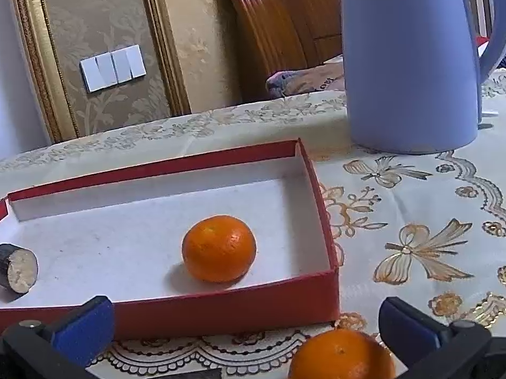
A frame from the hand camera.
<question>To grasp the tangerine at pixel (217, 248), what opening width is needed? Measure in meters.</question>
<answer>0.04</answer>
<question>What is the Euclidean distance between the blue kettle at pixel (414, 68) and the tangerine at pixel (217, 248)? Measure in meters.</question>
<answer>0.25</answer>
